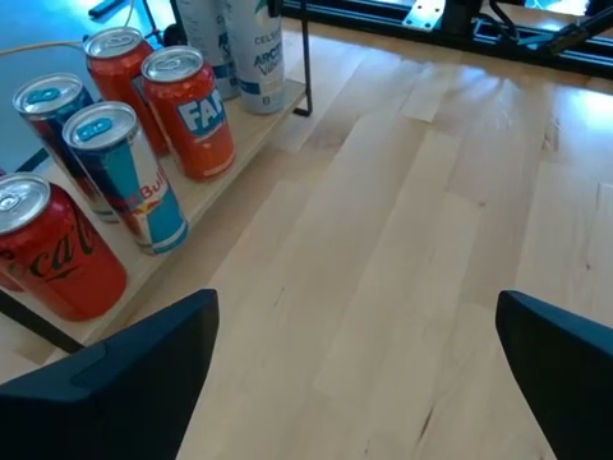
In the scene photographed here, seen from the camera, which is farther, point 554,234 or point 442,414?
point 554,234

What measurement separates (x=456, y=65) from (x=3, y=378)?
0.683m

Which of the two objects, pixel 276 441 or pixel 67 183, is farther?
pixel 67 183

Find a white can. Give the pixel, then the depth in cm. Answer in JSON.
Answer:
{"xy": [198, 31], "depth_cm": 46.5}

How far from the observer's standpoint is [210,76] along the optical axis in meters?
0.372

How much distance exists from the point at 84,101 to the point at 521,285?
16.69 inches

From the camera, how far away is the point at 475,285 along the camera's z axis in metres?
0.402

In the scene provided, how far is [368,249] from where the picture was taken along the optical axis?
435mm

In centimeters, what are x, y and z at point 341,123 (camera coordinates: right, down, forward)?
(4.8, -14.4, 56.0)

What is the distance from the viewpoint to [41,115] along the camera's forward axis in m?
0.319

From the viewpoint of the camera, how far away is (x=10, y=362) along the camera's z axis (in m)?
0.386

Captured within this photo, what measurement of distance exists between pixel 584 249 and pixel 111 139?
451 mm

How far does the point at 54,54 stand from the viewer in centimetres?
239.8

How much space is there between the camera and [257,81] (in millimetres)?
472

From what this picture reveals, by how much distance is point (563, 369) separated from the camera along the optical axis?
0.079 meters

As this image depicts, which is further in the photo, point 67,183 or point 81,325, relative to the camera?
point 67,183

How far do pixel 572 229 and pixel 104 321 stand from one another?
473 millimetres

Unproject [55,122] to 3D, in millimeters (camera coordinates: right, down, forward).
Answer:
(-193, -83, 322)
